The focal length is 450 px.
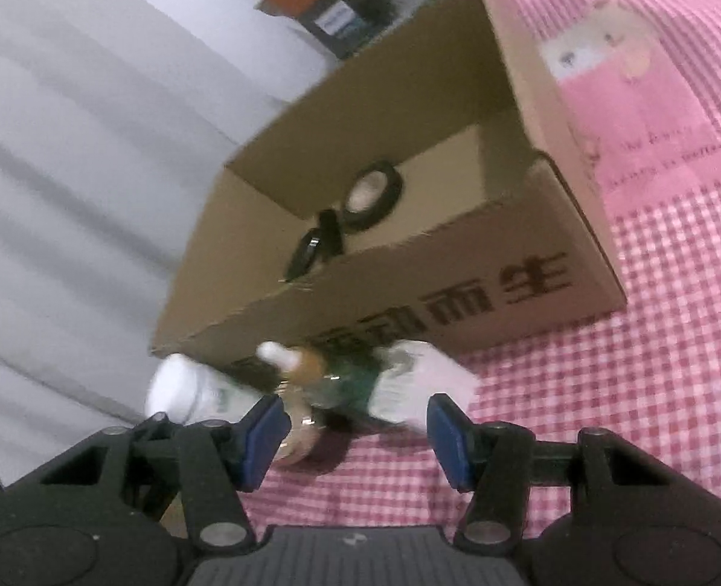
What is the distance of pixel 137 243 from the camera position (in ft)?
3.99

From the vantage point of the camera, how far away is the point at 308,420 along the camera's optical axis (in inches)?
10.74

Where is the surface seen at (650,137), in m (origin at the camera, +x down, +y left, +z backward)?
(-0.098, -0.182, -0.230)

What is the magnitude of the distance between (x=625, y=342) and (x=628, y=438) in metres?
0.05

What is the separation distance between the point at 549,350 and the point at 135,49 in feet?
5.03

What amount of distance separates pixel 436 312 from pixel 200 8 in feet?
4.91

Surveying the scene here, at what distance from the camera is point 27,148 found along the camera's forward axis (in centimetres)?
97.5

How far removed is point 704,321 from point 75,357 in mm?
1243

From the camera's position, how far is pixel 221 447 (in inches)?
3.44

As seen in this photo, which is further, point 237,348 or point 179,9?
point 179,9

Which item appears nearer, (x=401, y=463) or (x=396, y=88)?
(x=401, y=463)

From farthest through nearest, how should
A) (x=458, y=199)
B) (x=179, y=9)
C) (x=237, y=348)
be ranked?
(x=179, y=9)
(x=458, y=199)
(x=237, y=348)

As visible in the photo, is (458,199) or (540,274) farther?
(458,199)

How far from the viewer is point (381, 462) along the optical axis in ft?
0.86

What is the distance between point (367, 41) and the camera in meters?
1.07

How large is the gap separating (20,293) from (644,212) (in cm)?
125.1

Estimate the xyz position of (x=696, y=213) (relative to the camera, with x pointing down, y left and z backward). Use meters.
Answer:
(-0.043, -0.179, -0.190)

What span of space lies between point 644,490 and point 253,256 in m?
0.40

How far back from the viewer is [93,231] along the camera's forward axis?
1.12 metres

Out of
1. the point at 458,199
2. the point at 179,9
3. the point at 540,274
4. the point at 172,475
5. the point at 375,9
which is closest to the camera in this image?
the point at 172,475

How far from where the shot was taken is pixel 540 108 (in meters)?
0.16

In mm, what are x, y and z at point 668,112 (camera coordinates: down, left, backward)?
(-116, -198, -225)

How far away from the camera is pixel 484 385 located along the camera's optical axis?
9.52 inches
